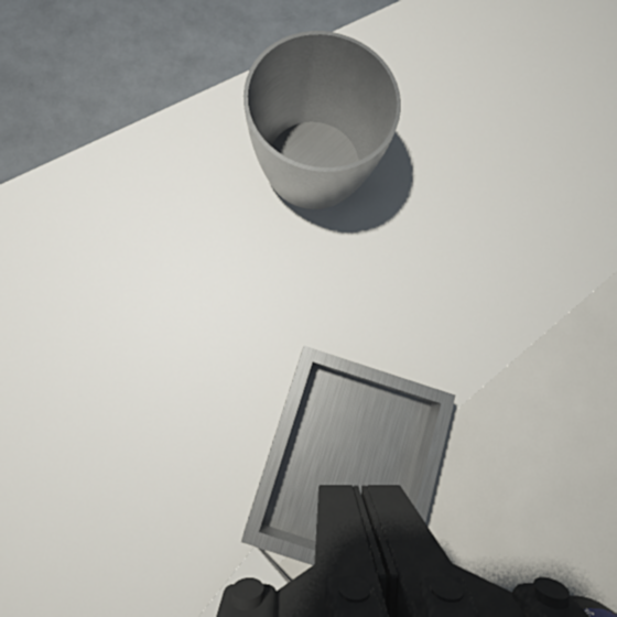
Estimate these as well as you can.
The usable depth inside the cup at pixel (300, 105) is 6.5 centimeters.
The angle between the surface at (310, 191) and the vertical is 6°.
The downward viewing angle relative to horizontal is 78°.
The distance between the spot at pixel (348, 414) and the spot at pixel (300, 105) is 20.3 centimeters.
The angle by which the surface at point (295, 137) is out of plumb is 90°.
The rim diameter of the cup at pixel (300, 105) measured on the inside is 8.0 centimeters.
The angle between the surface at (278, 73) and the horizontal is 86°.
